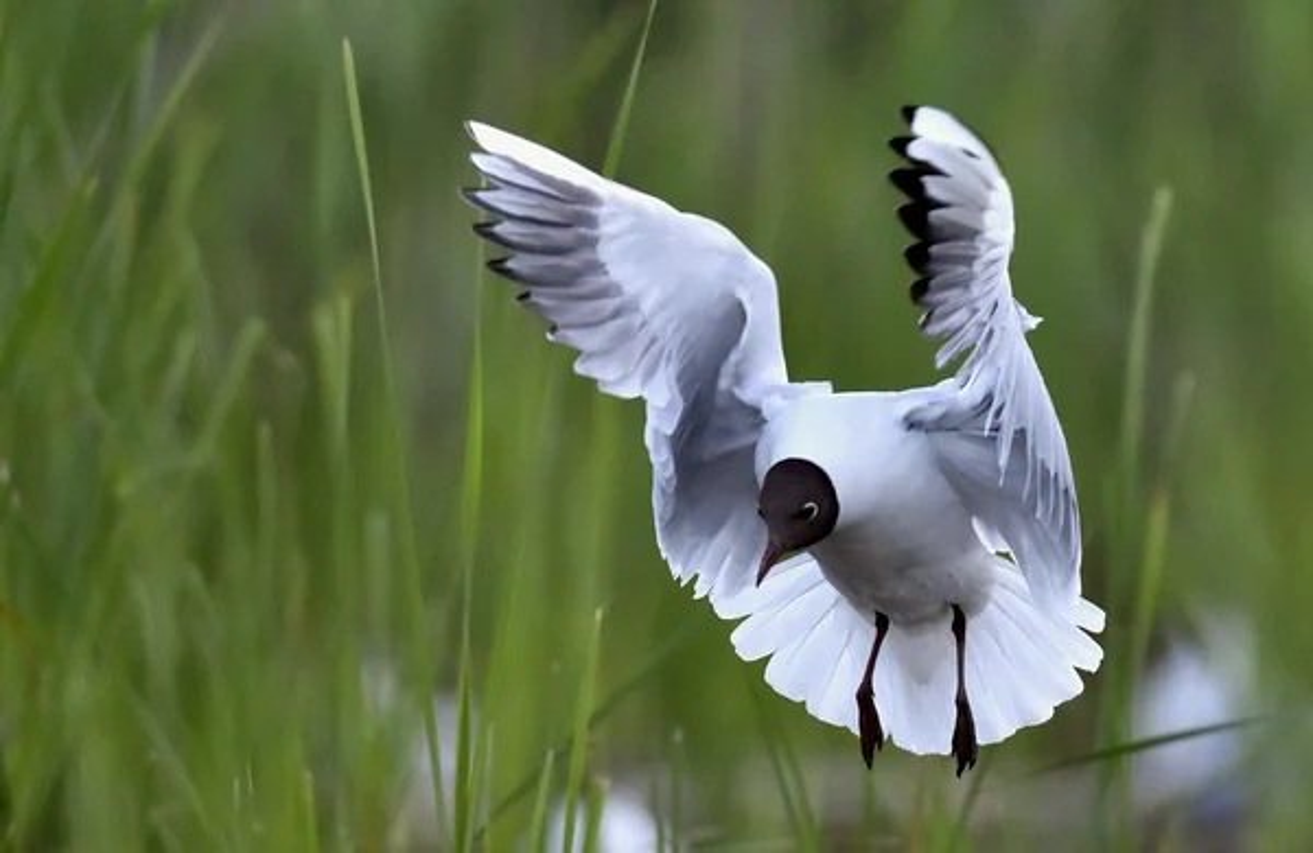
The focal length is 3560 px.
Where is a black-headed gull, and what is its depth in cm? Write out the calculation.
Pixel: (826, 449)
Endpoints: (491, 127), (1062, 698)
Span in pixels = √((1062 - 491)² + (698 - 127)²) = 808 px
Physical span ≈ 45.4 cm
Depth = focal length · physical span / span in pixels = 3560 · 45.4 / 808 = 200.0 cm
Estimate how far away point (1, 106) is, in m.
2.332
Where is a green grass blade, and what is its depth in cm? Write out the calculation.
Pixel: (394, 453)
Endpoints: (349, 40), (440, 834)
Span in pixels = √((440 - 349)² + (834 - 40)²) = 799 px
Physical span ≈ 46.3 cm
Depth = focal length · physical span / span in pixels = 3560 · 46.3 / 799 = 206.3 cm
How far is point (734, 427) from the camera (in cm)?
203.8
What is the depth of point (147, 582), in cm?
273.8
